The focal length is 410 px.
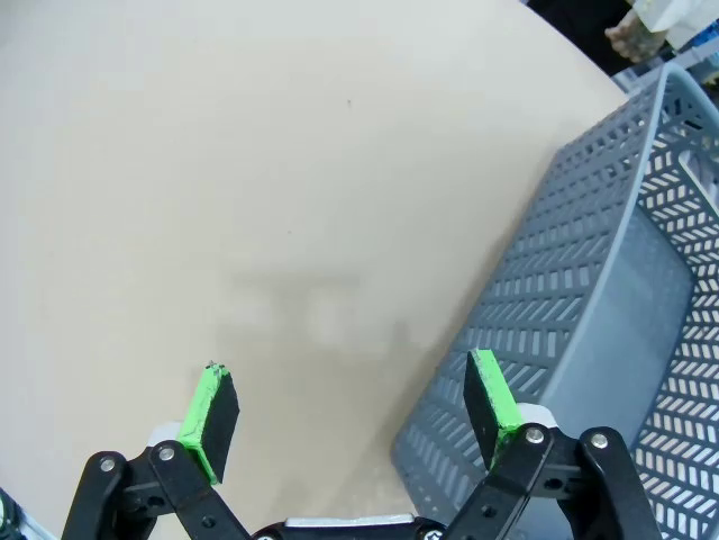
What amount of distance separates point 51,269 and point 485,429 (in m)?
0.27

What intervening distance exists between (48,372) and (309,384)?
179 millimetres

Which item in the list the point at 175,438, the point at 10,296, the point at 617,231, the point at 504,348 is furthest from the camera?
the point at 10,296

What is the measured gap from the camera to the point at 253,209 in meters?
0.24

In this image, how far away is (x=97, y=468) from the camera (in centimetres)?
7.9

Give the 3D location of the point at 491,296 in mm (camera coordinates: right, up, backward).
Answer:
(81, -10, -245)

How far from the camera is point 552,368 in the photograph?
13.5 centimetres

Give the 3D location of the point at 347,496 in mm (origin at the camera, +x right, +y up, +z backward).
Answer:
(-9, -140, -241)

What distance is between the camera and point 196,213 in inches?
9.29

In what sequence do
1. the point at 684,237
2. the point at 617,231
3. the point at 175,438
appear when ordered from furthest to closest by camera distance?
the point at 684,237
the point at 617,231
the point at 175,438

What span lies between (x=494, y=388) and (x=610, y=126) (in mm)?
182

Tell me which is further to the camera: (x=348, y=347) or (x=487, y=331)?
(x=348, y=347)

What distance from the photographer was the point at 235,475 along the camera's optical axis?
0.23 meters

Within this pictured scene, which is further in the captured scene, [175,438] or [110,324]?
[110,324]

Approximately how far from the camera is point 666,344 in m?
0.29

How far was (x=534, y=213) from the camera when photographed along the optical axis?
0.26 metres

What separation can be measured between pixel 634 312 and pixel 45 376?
44.5 centimetres

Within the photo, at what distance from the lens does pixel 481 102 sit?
0.905ft

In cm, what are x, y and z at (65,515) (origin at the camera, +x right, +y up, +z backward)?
(-21.4, -17.1, -20.4)

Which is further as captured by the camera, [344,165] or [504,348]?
[344,165]

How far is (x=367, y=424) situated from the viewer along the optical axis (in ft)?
0.81

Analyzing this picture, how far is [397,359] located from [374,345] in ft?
0.06

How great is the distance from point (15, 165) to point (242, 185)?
0.598 feet
